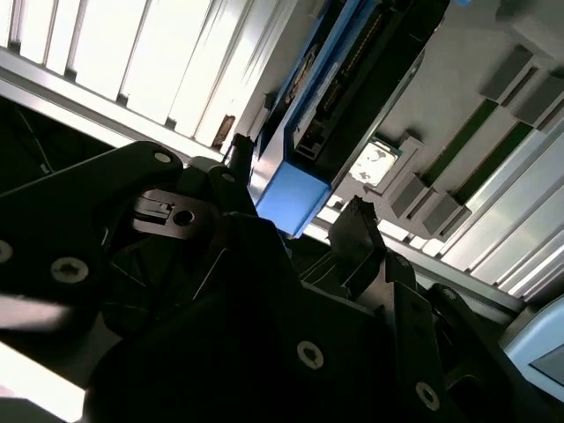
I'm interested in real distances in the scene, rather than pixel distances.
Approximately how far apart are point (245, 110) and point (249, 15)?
65mm

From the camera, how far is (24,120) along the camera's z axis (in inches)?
43.11

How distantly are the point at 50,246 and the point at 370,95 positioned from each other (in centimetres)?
10.1

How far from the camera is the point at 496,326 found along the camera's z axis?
1.309 feet

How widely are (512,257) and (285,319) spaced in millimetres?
364

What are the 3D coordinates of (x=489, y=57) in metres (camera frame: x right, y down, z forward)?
(0.149, -0.109, 0.246)

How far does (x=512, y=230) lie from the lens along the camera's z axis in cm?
33.1

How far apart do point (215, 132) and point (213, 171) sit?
18.2 cm

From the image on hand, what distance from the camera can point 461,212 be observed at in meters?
0.289

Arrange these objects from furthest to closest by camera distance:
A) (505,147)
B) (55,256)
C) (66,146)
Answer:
1. (66,146)
2. (505,147)
3. (55,256)

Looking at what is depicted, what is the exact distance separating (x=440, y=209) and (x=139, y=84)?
0.867ft

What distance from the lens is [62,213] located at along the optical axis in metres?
0.070

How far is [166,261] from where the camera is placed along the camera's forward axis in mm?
1348

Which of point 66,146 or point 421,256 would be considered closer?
point 421,256

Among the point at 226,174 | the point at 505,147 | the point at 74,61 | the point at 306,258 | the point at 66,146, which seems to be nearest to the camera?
the point at 226,174

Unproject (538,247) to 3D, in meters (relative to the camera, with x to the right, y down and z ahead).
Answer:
(0.255, 0.037, 0.341)

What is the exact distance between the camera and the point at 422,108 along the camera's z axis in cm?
26.4

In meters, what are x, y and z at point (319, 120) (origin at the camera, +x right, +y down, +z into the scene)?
(0.014, -0.031, 0.122)

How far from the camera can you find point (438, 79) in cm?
25.4

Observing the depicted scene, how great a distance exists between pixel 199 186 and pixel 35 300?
58mm

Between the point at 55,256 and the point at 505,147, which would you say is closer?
the point at 55,256

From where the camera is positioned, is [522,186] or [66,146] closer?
[522,186]

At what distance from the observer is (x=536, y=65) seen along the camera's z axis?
23.0 cm
